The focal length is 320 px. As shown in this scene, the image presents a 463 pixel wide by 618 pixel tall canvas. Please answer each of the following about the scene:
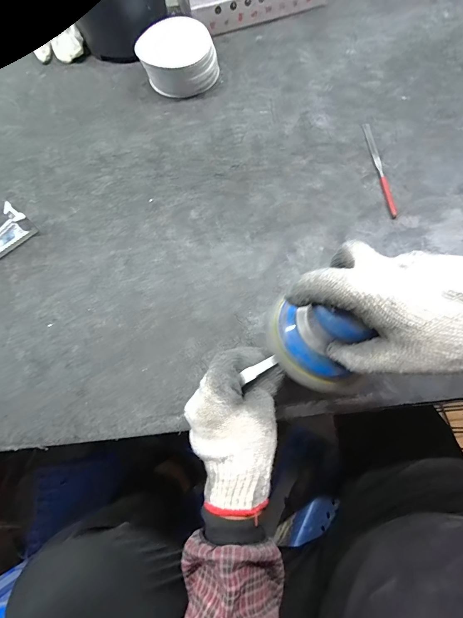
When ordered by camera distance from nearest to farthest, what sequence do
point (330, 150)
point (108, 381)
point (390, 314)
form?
point (390, 314)
point (108, 381)
point (330, 150)

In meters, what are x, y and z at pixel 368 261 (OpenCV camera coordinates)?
(0.111, -0.038, 0.259)

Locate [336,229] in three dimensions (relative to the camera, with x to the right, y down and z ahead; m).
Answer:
(0.145, -0.109, 0.438)

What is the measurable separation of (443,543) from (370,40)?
75.2 cm

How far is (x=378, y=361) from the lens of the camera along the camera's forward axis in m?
0.246

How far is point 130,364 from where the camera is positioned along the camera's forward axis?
0.379 metres

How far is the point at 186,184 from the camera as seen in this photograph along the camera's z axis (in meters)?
0.477

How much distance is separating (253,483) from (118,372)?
19.8 cm

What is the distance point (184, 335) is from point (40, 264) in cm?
23.0

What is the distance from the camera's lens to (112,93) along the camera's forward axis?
1.829ft

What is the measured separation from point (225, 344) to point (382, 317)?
0.196m

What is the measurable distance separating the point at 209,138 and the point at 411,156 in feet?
1.016

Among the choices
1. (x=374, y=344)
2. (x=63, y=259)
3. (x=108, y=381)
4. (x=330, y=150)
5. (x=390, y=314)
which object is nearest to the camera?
(x=390, y=314)

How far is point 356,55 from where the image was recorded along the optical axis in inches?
21.92

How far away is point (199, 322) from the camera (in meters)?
0.395

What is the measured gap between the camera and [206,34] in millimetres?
520

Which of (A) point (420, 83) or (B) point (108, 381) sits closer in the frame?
(B) point (108, 381)

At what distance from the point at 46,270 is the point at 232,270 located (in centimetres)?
25.3

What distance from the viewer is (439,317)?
21.7 cm

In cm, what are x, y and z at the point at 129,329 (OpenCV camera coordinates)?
(-12.6, 2.6, 39.6)

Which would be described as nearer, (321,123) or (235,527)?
(235,527)

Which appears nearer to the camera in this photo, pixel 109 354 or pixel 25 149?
pixel 109 354

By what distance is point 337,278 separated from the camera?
0.795 feet
